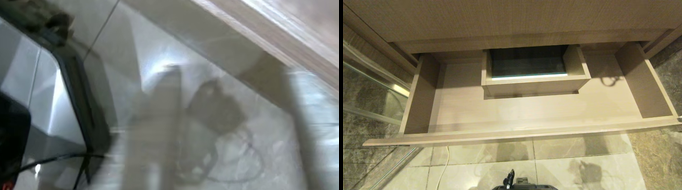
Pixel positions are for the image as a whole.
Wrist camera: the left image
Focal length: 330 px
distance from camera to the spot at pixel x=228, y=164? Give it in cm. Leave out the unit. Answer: 72
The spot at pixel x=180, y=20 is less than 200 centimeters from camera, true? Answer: Yes
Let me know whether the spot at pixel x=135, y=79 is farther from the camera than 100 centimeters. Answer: No
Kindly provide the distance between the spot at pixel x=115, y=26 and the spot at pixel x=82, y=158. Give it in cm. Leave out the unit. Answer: 28
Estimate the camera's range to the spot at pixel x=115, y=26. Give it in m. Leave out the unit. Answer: 0.68
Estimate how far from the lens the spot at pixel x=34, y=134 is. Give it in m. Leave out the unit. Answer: 0.50
